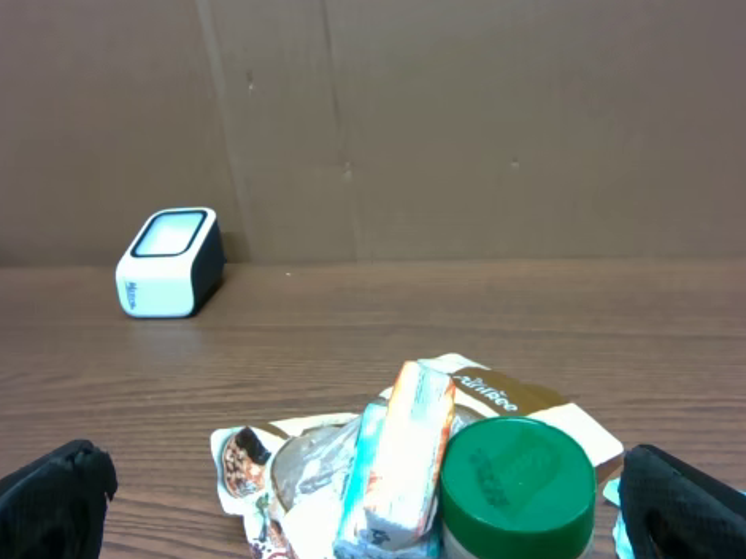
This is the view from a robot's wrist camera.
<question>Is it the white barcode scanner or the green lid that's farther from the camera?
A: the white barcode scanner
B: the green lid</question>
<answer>A: the white barcode scanner</answer>
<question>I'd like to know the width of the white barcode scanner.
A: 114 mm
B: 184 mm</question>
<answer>A: 114 mm</answer>
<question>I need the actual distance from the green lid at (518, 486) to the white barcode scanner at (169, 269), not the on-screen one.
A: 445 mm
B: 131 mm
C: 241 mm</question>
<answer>A: 445 mm</answer>
